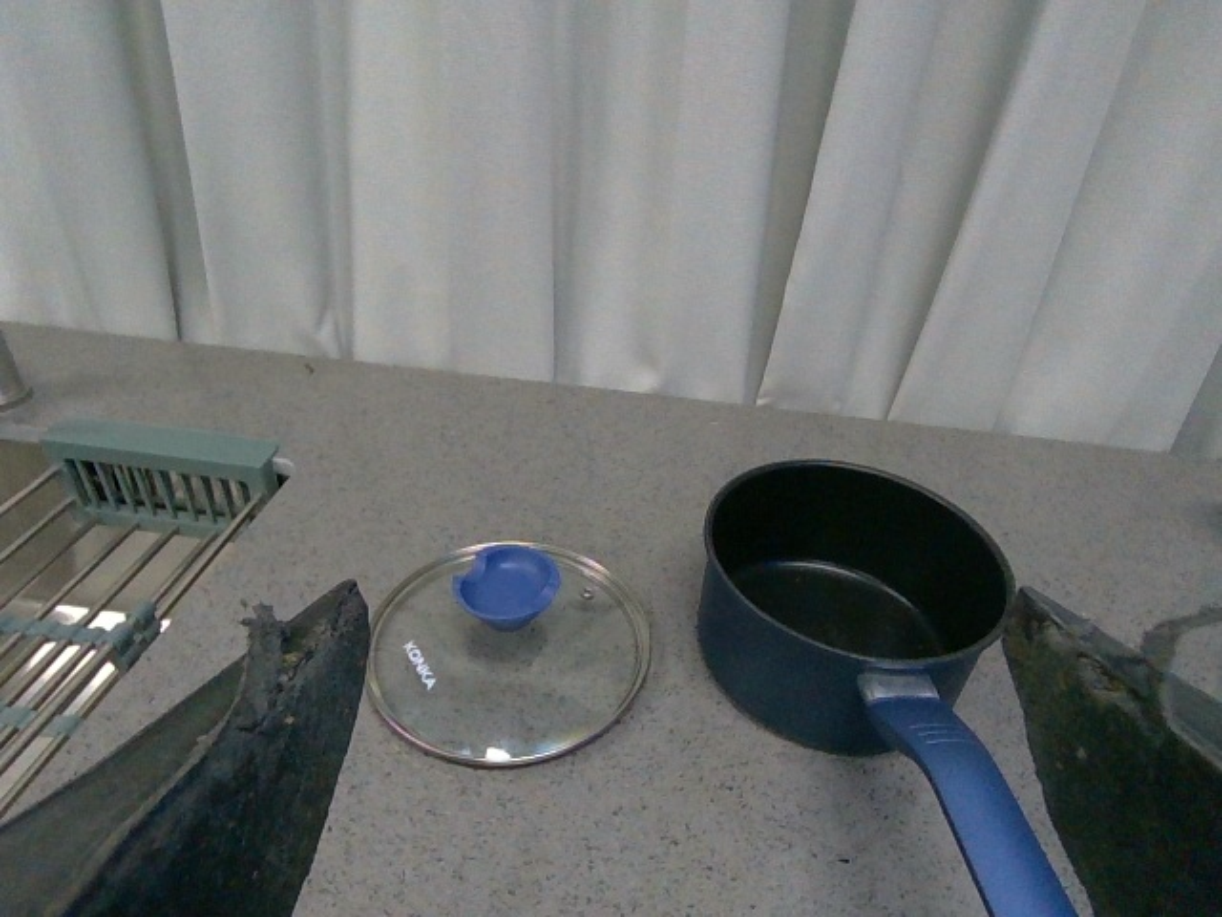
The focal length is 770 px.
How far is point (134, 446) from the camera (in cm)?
61.5
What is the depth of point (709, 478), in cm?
62.2
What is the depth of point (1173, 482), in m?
0.662
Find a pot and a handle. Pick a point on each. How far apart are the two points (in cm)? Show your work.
Pot: at (854, 597), depth ≈ 50.5 cm
Handle: at (986, 822), depth ≈ 27.0 cm
Offset in the image plane ≈ 5.0 cm
Depth offset = 50.5 - 27.0 = 23.5 cm
Straight-line distance = √(offset in the image plane² + depth offset²) = √(5.0² + 23.5²) = 24.0 cm
